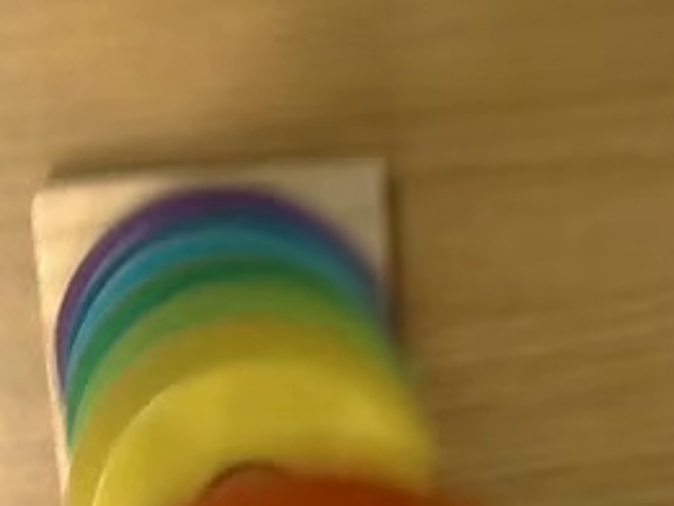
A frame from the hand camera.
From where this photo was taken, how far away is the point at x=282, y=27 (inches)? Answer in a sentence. From where the picture was taken, the point at x=282, y=27 is about 10.2 in away.
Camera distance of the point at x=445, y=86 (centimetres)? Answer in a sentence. The point at x=445, y=86 sits 26.8 cm from the camera.
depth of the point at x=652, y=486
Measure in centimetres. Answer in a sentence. The distance from the camera to the point at x=652, y=486 is 29.0 cm.
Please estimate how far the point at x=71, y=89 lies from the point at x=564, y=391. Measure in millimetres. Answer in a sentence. In the real scene, the point at x=71, y=89 and the point at x=564, y=391 are separated by 155 mm, point to point.
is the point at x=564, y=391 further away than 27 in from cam No
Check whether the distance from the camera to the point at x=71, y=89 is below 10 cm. No
